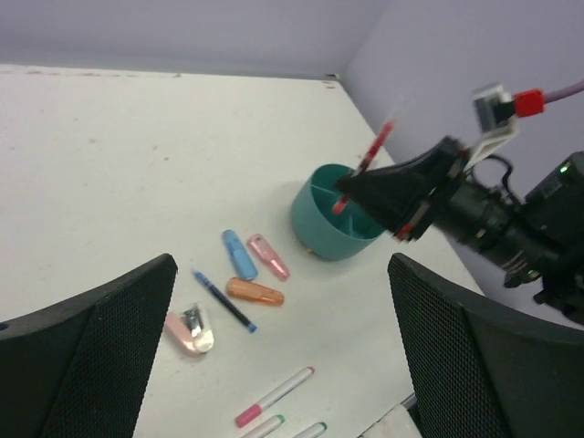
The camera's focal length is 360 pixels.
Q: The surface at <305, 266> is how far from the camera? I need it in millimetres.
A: about 583 mm
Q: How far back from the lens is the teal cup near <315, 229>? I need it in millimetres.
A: about 549 mm
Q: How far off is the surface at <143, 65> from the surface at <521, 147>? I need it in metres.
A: about 0.747 m
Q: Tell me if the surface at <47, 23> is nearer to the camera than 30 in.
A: yes
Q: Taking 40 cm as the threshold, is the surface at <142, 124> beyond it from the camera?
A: yes
